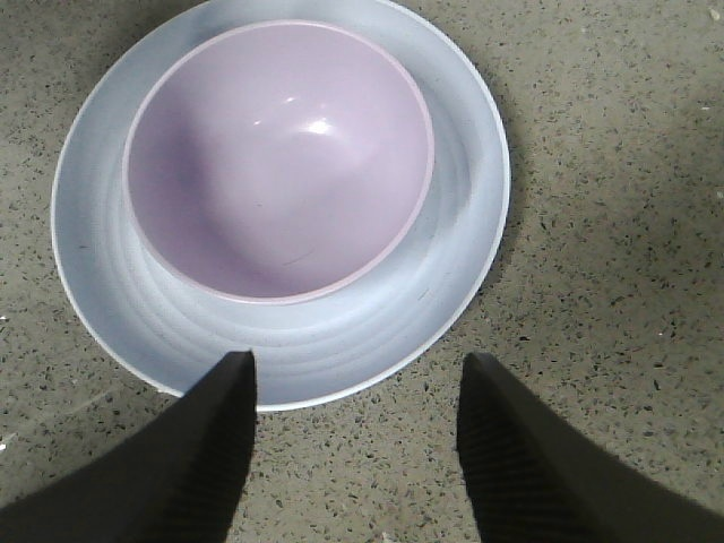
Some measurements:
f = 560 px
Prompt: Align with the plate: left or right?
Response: Left, as far as I can tell.

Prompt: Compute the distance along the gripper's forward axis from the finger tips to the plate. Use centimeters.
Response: Approximately 11.2 cm.

